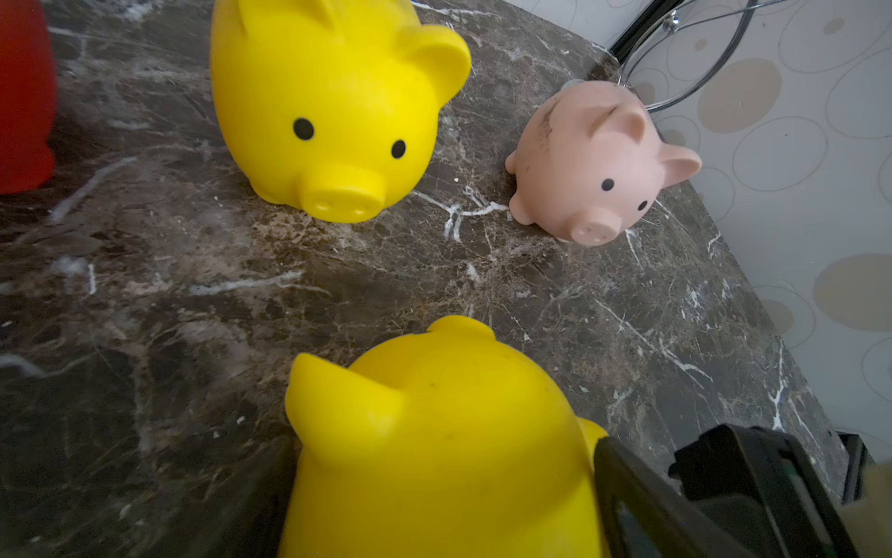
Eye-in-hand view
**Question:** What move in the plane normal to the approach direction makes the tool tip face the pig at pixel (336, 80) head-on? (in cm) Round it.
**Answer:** left: 4 cm / up: 10 cm

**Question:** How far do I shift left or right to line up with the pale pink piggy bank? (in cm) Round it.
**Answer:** right: 10 cm

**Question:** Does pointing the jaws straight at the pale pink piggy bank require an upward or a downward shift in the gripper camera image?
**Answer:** up

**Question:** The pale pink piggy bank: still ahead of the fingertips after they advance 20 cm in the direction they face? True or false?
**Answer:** false

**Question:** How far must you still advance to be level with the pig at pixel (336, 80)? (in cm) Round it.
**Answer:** roughly 7 cm

